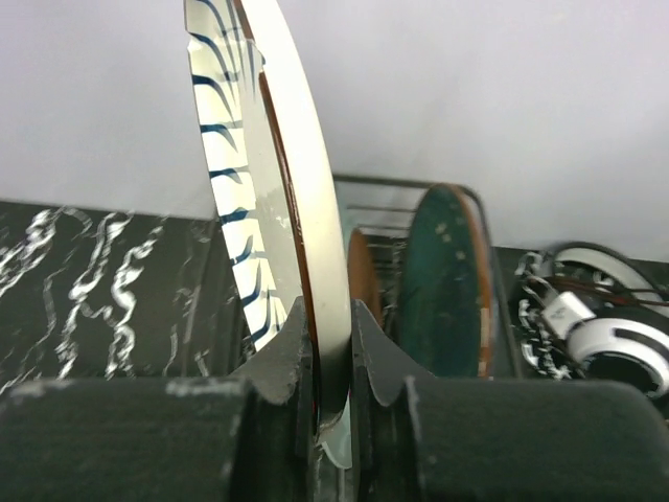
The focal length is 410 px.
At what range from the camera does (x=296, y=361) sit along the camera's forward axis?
0.090 meters

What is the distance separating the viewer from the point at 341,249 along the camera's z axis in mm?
105

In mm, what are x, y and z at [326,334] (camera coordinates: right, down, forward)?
(-3, 20, 104)

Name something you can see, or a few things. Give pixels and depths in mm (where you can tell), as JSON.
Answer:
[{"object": "teal brown-rimmed plate", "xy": [444, 282]}, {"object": "striped plate", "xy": [235, 209], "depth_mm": 257}]

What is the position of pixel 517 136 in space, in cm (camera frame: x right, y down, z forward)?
(15.3, -10.2, 34.8)

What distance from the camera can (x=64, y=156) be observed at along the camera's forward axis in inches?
15.30

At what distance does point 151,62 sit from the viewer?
0.962 feet

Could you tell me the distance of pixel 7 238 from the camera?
433 mm

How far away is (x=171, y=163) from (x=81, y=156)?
0.086 m

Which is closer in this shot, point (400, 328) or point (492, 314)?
point (492, 314)

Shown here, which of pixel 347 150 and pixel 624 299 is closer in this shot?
pixel 347 150

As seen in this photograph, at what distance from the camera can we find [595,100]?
0.311 m

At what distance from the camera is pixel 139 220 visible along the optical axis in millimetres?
466

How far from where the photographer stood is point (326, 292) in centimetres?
10.2

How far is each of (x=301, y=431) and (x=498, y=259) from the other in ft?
1.577

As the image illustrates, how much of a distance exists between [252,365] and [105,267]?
0.417m

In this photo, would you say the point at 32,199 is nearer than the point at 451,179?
No

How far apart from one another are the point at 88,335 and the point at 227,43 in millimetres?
338
